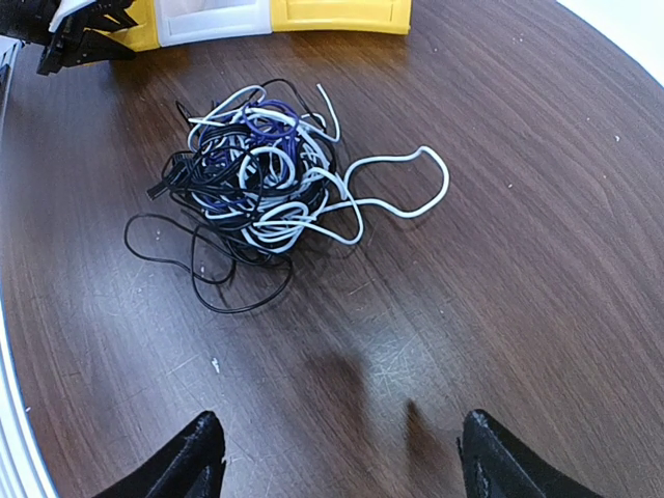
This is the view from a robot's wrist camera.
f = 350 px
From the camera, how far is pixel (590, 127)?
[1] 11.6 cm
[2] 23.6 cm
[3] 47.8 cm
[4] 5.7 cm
[2] 23.6 cm
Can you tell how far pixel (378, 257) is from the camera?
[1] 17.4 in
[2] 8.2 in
[2] 8.2 in
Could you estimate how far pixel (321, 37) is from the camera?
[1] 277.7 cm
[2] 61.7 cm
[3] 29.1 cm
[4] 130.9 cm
[3] 29.1 cm
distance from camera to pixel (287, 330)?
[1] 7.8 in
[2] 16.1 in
[1] 7.8 in
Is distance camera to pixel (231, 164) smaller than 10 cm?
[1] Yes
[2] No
[2] No
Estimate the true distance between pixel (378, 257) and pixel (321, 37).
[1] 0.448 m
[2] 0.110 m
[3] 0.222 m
[3] 0.222 m
